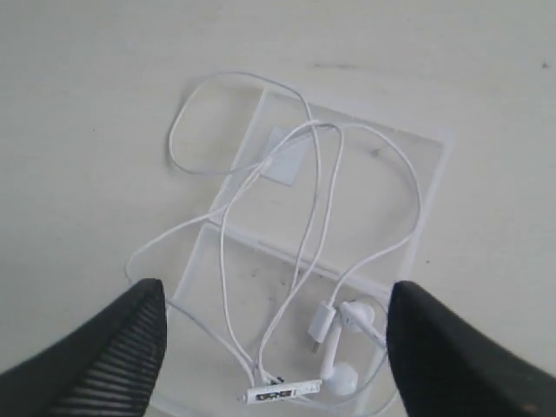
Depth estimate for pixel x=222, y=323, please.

23.4cm

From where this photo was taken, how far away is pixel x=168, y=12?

30.1cm

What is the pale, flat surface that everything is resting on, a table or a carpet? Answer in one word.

Table

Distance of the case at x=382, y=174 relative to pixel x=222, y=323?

12.2cm

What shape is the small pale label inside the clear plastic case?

It is roughly rectangular.

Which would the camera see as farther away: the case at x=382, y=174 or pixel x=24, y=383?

the case at x=382, y=174

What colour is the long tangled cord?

The cord is white.

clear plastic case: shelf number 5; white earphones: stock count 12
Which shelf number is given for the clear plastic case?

Shelf number 5

